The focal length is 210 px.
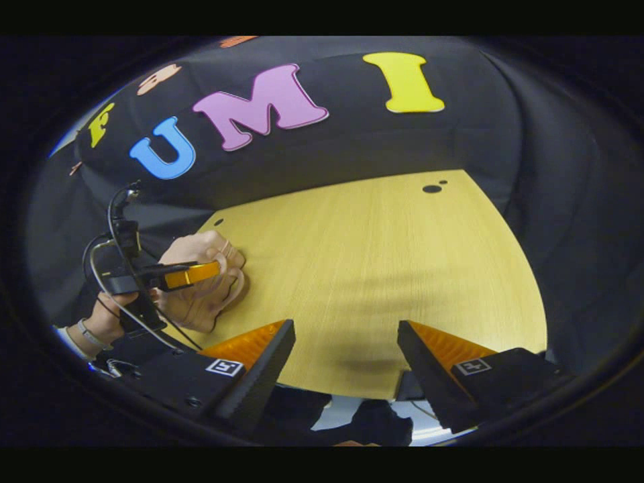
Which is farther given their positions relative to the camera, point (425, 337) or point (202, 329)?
point (202, 329)

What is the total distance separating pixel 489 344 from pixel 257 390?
0.315m

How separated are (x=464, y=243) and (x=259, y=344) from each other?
0.401 meters

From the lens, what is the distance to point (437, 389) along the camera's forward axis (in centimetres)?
5.6

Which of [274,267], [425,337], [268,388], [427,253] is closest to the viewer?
[268,388]

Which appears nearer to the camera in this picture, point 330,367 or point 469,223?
point 330,367

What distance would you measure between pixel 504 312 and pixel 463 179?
475 mm

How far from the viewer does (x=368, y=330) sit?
28.3 cm

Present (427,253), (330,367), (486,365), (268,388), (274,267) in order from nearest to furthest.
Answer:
(486,365), (268,388), (330,367), (427,253), (274,267)

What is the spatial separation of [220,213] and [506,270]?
1099 mm

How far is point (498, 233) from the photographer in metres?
0.307

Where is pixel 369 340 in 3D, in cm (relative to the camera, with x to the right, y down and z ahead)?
(7.1, 17.0, 26.9)

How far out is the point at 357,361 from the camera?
24.8 cm

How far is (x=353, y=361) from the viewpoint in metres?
0.250

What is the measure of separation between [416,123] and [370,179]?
0.282 m

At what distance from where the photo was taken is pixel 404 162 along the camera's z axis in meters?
0.572

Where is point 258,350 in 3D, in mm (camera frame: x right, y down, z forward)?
(-38, 69, 95)

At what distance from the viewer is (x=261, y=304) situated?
0.404m

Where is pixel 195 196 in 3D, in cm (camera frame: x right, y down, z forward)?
(-60.9, -25.5, 79.5)

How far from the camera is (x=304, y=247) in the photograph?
49.0 cm

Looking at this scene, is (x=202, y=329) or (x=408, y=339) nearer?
(x=408, y=339)

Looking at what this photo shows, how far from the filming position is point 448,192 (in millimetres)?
458
